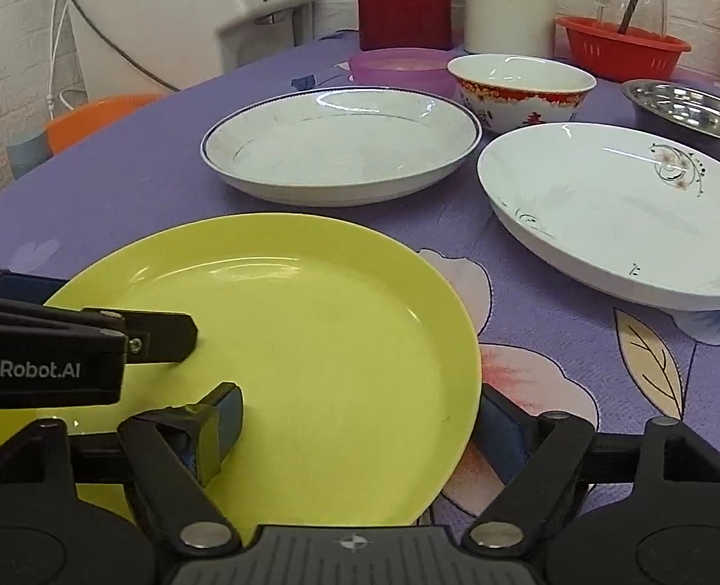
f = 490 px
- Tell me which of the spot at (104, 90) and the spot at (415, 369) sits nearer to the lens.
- the spot at (415, 369)
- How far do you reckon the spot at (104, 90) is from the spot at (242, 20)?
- 38.8 cm
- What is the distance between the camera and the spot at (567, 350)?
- 18.3 cm
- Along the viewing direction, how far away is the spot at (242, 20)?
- 63.8 cm
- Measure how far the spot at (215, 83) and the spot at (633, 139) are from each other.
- 44.6 cm
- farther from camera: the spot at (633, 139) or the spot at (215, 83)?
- the spot at (215, 83)
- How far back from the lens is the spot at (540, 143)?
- 28.1 cm
